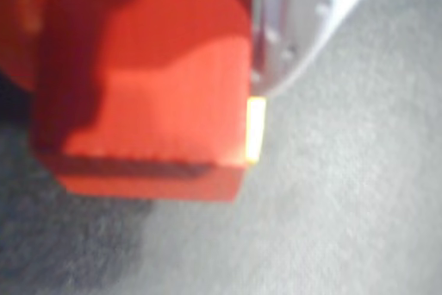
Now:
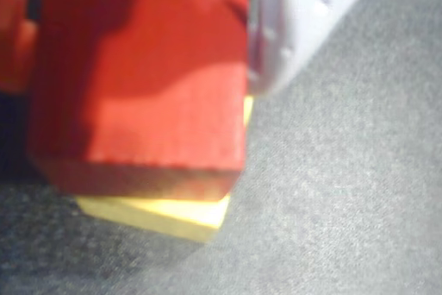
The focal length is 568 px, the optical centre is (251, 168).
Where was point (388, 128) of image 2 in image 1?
[389, 87]
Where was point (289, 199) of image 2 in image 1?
[304, 146]
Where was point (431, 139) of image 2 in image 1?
[426, 97]
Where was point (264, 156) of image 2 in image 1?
[284, 110]
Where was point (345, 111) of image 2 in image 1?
[352, 73]
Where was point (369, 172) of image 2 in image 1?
[372, 125]
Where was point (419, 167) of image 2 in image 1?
[415, 121]
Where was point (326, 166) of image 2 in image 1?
[335, 119]
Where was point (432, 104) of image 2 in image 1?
[429, 68]
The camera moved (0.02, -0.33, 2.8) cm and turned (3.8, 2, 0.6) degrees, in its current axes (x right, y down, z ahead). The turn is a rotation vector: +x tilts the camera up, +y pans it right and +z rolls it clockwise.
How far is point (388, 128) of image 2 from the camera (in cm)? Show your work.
Match in image 1: (389, 87)
Lens distortion: small
Without the rotation = (389, 87) rotated by (-3.8, -2, -0.6) degrees = (367, 124)
Shift in x = 367 - 388 = -21 px
Pixels from centre = 367 - 251 = 116 px
Depth = (focal length * move right - pixels from centre * move ahead) / shift = (568 * 0.02 - 116 * 2.8) / (-21) = (11.36 - 324.8) / (-21) = -313.44 / (-21) = 14.9 cm
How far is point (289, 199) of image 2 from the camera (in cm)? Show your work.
Match in image 1: (304, 146)
Lens distortion: small
Without the rotation = (304, 146) rotated by (-3.8, -2, -0.6) degrees = (284, 183)
Shift in y = 183 - 199 = -16 px
Pixels from centre = 183 - 168 = 15 px
Depth = (focal length * move down - pixels from centre * move ahead) / shift = (568 * (-0.33) - 15 * 2.8) / (-16) = (-187.44 - 42) / (-16) = -229.44 / (-16) = 14.3 cm
